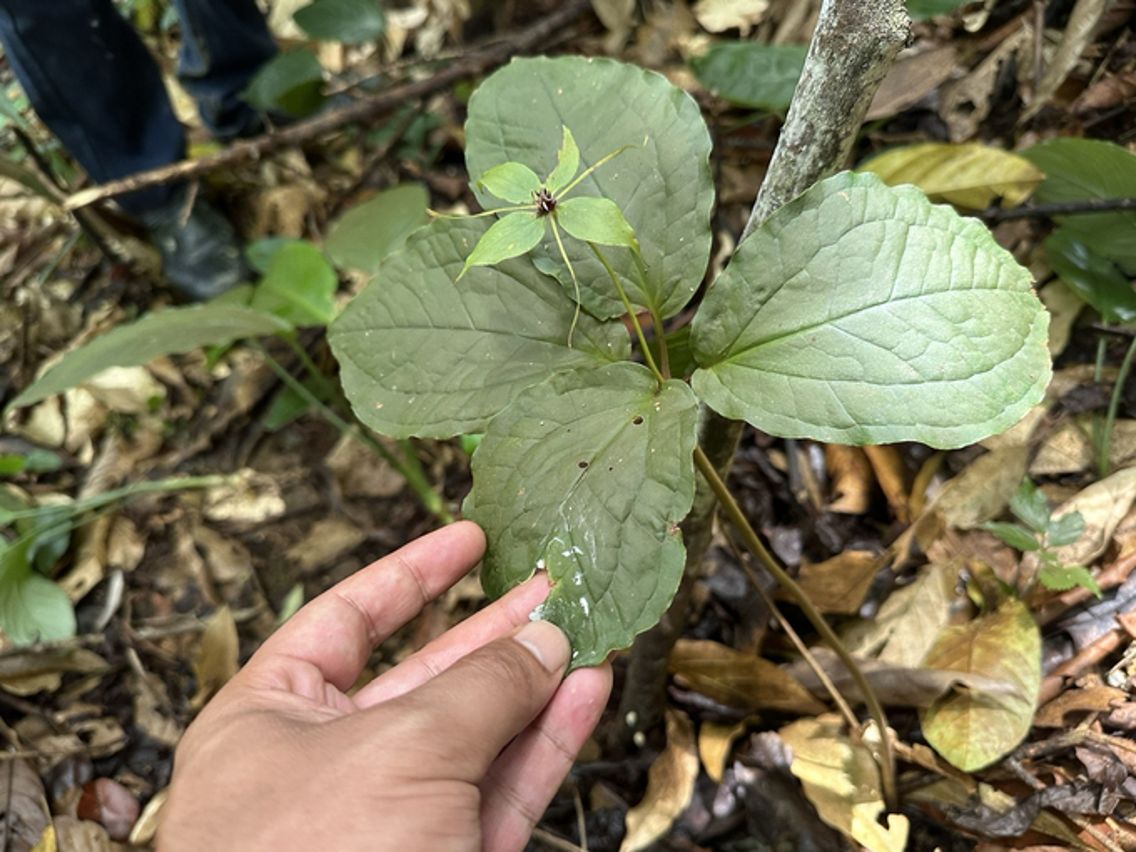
Find the distance between the broad green leaf at <872, 323> and the camera. (Unit: centimetres) No need to be exact.
It's 31cm away.

Could you estimate how far the green flower is from the camera, in centimetres? No need to be exact.
Depth: 29cm.

does the camera sit more than 50cm from the undergrowth plant at <757, 334>
No

What's the depth of the green stem at <812, 617> in this frame, in centimetres? No need to be exact.
Estimated at 39cm.

How far is the spot at pixel <792, 376> from me, looking through this camera, in centimetres? No need to be exact.
Approximately 31cm.

For my depth test, please say which of the spot at pixel <999, 348> and the spot at pixel <552, 353> is the farther object.
The more distant is the spot at pixel <552, 353>.

distance from camera to the spot at pixel <625, 518>, in centimetres? No need to be exact.
It's 31cm away.

